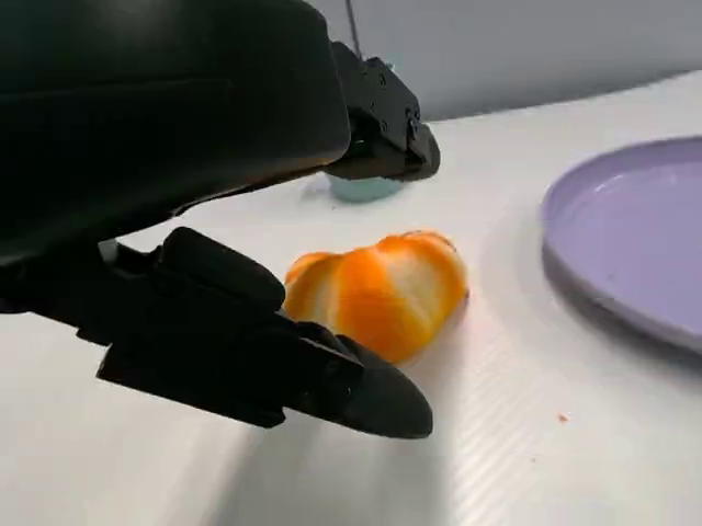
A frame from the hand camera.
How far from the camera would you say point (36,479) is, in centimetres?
It's 19.7 centimetres away.
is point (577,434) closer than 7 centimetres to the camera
No.
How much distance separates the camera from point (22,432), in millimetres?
223 millimetres from the camera.
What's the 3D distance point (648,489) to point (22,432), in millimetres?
Around 285 millimetres, point to point.
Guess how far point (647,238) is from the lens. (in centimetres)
Point (647,238) sits about 23.6 centimetres away.
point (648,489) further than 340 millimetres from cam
No.
